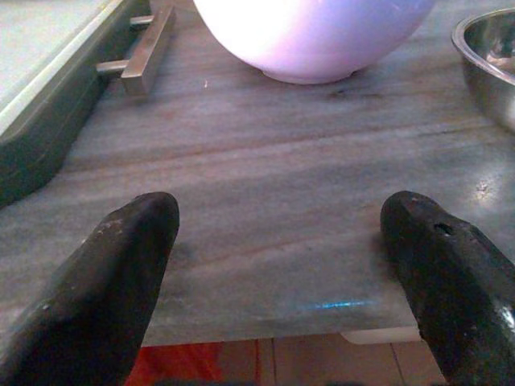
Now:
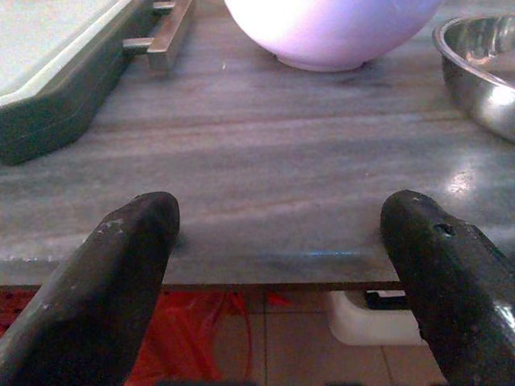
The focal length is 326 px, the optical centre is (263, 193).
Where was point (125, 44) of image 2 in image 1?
[99, 68]
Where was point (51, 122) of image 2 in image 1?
[16, 167]
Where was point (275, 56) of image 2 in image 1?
[260, 70]
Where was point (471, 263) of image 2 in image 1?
on the gripper
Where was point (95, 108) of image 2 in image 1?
[68, 144]
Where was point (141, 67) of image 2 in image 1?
[117, 91]
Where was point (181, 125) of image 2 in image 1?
[161, 158]
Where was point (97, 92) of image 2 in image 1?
[69, 126]
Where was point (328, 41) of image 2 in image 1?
[316, 53]
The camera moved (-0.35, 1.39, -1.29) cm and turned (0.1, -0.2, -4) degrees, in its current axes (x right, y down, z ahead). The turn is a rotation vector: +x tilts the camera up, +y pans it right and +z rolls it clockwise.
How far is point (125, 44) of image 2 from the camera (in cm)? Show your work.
Match in image 1: (99, 68)
Lens distortion: small
With the camera's turn undone = (99, 68) rotated by (-0.1, 0.2, 4) degrees = (110, 58)
Disparity in x = 110 - 125 = -15 px
Pixels from centre = 110 - 263 = -153 px
Depth = (focal length * move right - pixels from centre * move ahead) / disparity = (326 * (-0.35) - (-153) * (-1.29)) / (-15) = (-114.1 - 197.37) / (-15) = -311.47 / (-15) = 20.8 cm
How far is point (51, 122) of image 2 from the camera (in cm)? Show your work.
Match in image 1: (16, 167)
Lens distortion: too large to triangulate
Depth ≈ 13.7 cm
